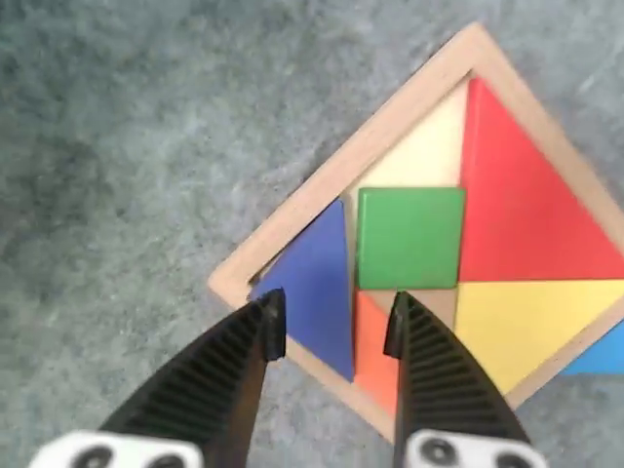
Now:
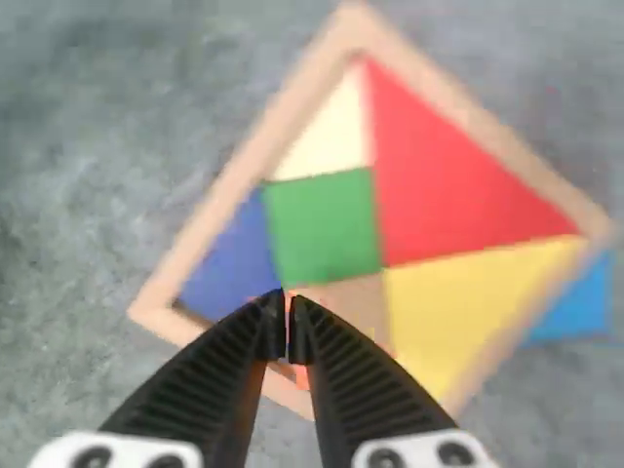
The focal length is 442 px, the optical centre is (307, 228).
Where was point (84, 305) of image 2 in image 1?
[164, 262]
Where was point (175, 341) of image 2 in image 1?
hidden
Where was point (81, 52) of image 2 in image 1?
[215, 20]
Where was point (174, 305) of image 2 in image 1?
[250, 277]
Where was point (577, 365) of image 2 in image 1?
[605, 402]
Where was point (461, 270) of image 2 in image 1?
[527, 294]
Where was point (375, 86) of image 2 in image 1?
[486, 105]
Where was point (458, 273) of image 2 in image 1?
[523, 296]
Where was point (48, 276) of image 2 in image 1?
[133, 228]
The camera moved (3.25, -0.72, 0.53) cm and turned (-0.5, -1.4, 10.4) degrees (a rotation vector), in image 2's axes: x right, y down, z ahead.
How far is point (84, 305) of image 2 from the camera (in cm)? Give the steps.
Same point in image 1: (164, 262)
Lens distortion: small
Corrected for the turn = (164, 262) rotated by (0.5, 1.4, -10.4) degrees = (184, 282)
Disparity in x = 184 - 84 = 100 px
Pixels from centre = 184 - 307 = -123 px
Depth = (focal length × move right - pixels from centre × move ahead) / disparity = (442 × 3.25 - (-123) × 0.53) / 100 = (1436.5 - (-65.19)) / 100 = 1501.69 / 100 = 15.0 cm
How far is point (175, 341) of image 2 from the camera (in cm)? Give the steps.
Same point in image 1: hidden, so can't triangulate
Estimated depth ≈ 15.1 cm
